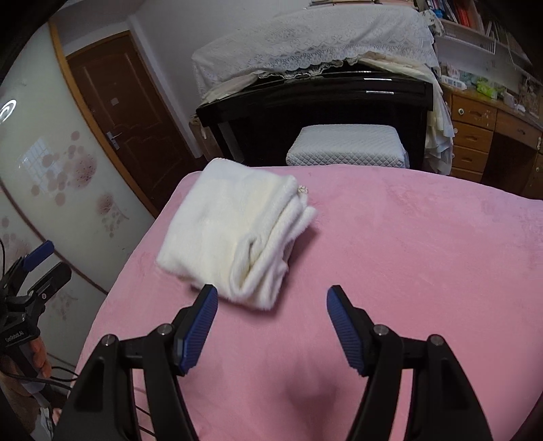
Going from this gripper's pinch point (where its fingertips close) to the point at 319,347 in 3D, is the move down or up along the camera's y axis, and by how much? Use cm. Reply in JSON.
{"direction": "down", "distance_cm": 17.5}

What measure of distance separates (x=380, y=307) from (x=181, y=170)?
250.2 cm

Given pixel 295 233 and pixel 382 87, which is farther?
pixel 382 87

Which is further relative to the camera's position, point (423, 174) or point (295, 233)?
point (423, 174)

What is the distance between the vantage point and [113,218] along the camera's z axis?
1.115m

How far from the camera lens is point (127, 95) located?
1.373 m

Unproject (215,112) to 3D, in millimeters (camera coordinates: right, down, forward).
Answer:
(-383, -817, 1203)

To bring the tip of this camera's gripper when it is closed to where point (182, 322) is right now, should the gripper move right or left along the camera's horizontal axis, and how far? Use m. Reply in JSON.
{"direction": "left", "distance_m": 0.042}

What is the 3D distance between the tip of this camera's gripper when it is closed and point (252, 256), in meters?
0.206

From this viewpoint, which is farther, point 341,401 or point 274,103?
point 274,103

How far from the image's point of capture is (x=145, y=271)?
62.1 centimetres

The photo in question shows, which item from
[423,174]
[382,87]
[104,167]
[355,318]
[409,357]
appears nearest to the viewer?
[409,357]

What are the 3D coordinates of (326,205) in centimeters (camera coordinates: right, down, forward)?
(14.8, -7.4, 54.5)

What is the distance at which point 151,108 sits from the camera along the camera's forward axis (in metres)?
1.695

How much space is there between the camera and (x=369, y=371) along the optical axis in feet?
0.202

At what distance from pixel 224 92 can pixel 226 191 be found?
1.092 meters

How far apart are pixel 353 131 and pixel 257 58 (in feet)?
2.464

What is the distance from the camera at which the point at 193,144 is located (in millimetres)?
2260

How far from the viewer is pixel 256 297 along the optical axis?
336 millimetres

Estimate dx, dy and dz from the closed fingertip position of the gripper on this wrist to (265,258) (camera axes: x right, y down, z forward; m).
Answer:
(-0.011, 0.005, 0.201)

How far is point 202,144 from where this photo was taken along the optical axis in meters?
2.029

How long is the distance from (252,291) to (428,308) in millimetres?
339

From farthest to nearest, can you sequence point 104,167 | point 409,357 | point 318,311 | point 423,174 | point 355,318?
point 104,167, point 423,174, point 318,311, point 355,318, point 409,357

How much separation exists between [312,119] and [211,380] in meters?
1.383

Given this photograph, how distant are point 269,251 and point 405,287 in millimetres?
283

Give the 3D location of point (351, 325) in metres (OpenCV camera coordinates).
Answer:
(0.036, 0.042, 0.082)

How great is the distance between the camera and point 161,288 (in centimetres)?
55.2
